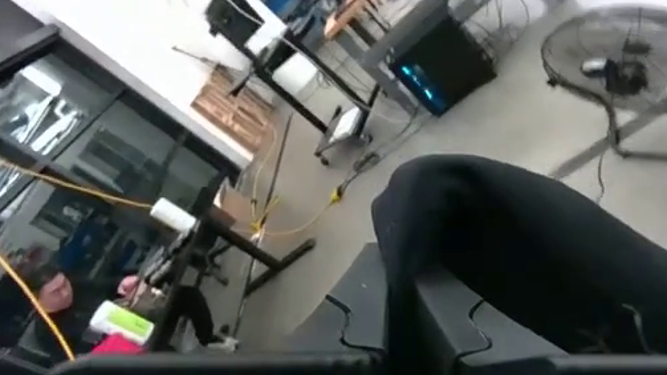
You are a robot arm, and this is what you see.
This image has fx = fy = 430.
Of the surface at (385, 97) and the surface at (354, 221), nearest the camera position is the surface at (354, 221).
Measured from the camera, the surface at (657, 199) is 136 cm away.
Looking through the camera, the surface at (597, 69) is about 136 cm away.
